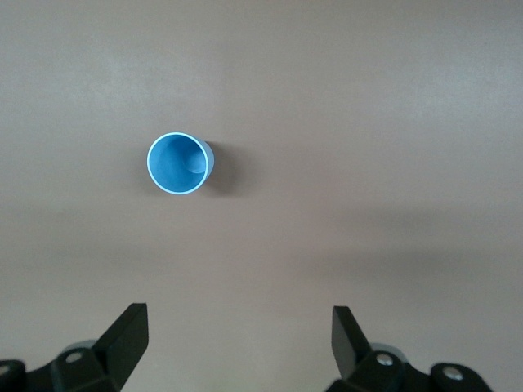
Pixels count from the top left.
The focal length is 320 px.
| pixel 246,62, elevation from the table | 0.0 centimetres |
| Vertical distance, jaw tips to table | 35.2 centimetres |
